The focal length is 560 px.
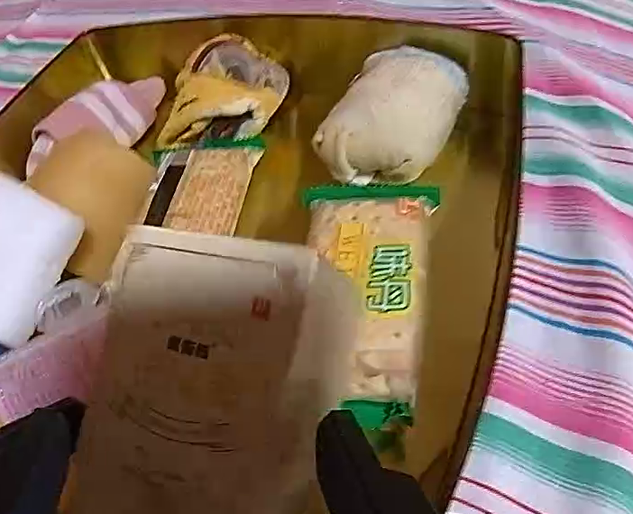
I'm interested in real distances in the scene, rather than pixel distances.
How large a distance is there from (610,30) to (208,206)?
0.978 ft

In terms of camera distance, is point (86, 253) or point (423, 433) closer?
point (423, 433)

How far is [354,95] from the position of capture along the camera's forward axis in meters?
0.243

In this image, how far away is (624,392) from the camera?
0.589 ft

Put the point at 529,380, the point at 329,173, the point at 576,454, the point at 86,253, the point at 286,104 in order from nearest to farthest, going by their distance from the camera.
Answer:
the point at 576,454 → the point at 529,380 → the point at 86,253 → the point at 329,173 → the point at 286,104

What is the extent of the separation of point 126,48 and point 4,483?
1.020 feet

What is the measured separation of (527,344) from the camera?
0.202 metres

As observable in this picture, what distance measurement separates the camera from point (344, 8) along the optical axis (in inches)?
14.32

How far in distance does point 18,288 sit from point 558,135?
261 mm

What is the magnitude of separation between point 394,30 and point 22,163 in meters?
0.227

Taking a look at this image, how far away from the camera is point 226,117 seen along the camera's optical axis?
0.889 feet

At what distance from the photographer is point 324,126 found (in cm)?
24.4

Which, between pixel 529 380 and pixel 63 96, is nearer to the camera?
pixel 529 380

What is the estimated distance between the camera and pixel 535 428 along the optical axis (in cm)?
18.1

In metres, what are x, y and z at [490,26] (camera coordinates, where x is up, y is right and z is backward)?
(0.144, 0.117, -0.322)

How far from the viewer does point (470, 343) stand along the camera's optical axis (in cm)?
20.7

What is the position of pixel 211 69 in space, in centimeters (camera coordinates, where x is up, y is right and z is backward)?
(9.5, -5.0, -26.6)

